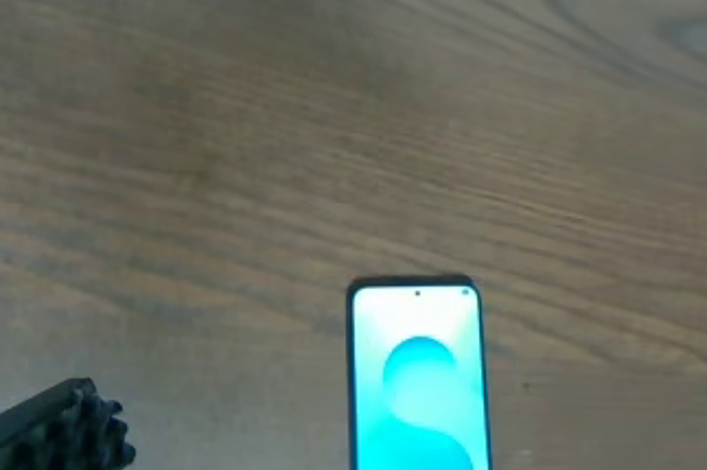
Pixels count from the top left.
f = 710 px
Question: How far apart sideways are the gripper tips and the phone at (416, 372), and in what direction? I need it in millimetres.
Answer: Left: 19 mm.

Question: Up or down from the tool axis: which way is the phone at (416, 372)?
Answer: Down.

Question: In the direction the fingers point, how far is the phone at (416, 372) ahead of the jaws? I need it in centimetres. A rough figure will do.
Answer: 22 cm.

